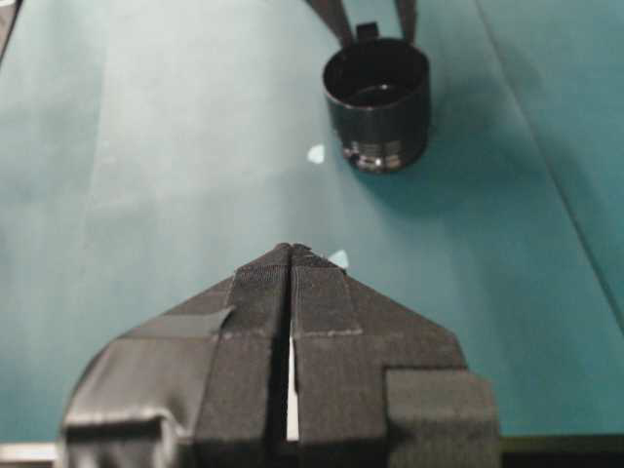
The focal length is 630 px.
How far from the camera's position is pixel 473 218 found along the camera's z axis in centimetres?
41.4

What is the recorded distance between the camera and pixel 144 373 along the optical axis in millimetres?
76

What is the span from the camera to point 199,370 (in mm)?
76

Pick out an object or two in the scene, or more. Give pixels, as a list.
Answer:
- cup holder (379, 102)

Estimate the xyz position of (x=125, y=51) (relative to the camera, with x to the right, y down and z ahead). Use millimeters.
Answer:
(-174, -183, 605)

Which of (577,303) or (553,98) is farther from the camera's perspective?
(553,98)

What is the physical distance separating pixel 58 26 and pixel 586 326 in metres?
0.579

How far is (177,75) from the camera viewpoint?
0.566 m

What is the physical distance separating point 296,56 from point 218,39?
8.5cm

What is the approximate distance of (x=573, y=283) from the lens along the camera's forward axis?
0.373 m

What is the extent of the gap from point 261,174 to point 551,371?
24.5 cm

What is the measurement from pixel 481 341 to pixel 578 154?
6.12 inches

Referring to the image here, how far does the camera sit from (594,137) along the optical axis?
432mm

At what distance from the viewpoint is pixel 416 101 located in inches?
15.49

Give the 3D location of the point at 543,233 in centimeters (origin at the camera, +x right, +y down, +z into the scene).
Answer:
(14.7, -0.6, 39.7)

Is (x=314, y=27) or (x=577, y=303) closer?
(x=577, y=303)

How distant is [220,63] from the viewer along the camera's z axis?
22.20 inches

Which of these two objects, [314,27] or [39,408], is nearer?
[39,408]
